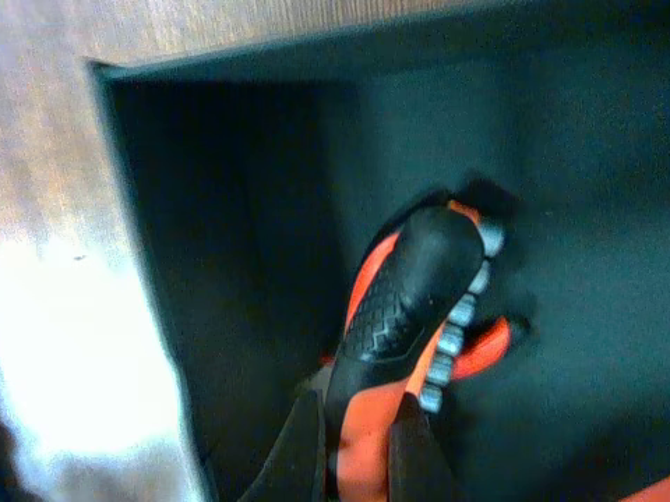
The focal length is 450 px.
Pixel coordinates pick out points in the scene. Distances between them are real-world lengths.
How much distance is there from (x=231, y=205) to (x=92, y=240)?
0.279 ft

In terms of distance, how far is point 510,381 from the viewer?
0.20 meters

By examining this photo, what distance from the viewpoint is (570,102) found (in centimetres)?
16.8

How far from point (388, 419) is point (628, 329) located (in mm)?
157

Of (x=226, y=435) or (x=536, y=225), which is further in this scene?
(x=536, y=225)

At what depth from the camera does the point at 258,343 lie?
195 millimetres

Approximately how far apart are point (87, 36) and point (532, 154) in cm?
19.4

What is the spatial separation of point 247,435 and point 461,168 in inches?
5.28

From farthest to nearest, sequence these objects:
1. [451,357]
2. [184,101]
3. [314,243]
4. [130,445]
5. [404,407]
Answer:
[130,445] → [314,243] → [451,357] → [184,101] → [404,407]

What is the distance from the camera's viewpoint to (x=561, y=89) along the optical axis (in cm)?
16.8

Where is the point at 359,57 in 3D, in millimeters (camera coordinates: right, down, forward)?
(8, -60, 139)

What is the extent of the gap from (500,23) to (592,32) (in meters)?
0.06

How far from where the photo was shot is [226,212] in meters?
0.18

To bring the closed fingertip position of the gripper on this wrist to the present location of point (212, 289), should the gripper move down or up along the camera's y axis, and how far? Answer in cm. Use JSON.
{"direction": "up", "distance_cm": 2.1}

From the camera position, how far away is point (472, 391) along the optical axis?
0.666ft

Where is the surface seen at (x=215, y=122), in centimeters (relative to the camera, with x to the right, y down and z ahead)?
(-4.6, -5.0, 17.7)

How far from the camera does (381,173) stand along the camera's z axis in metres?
0.19

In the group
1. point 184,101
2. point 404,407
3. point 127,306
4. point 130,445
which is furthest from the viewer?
point 130,445

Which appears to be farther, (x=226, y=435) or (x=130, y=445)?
(x=130, y=445)

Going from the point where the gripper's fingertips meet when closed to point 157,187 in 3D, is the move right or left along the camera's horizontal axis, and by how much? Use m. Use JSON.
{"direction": "left", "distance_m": 0.057}

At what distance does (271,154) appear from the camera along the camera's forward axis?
19.4 cm

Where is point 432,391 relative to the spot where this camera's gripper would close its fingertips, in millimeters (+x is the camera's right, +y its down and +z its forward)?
(34, 22, 84)

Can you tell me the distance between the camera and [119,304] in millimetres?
229

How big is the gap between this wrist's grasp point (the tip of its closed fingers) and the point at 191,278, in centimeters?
7.9

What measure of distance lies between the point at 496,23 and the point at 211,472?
15.6 cm

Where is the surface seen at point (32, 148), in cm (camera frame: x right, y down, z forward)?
(-14.1, -4.8, 21.7)
